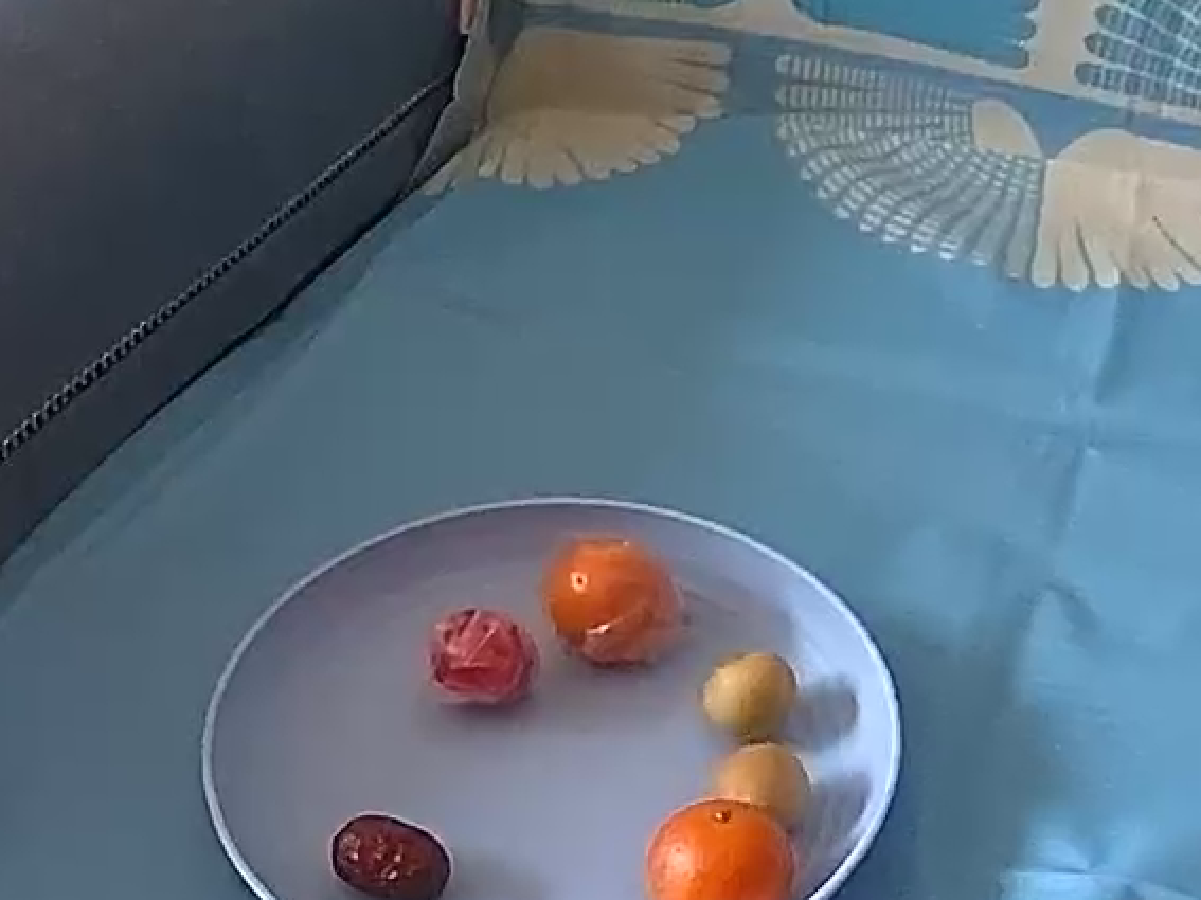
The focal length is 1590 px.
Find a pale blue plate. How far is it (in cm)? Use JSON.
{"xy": [545, 793], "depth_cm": 45.9}
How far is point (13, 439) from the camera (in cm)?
52.9
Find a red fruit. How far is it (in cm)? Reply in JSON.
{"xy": [486, 659], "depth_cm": 47.1}
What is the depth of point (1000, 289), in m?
0.678
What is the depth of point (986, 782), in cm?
46.6
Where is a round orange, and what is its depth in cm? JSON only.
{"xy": [721, 869], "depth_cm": 40.8}
